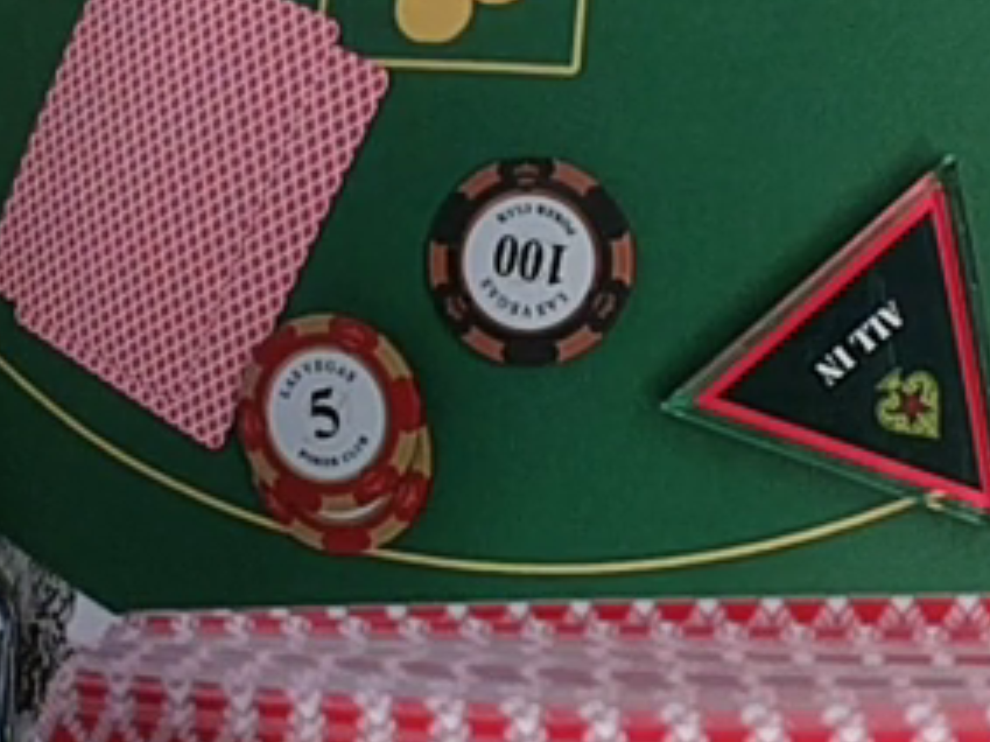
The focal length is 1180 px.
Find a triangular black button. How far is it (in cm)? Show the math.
Position in the image: (862, 376)
Edges: (681, 390), (984, 340)
Size in the image = sqrt((984 - 681)^2 + (390 - 340)^2) = 307 px
Real size: about 5.7 cm
Distance from the camera = focal length * real size / size in the image = 1180 * 5.7 / 307 = 21.9 cm
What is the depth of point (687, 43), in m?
0.22
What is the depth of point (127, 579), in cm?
25.5
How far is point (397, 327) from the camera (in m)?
0.23
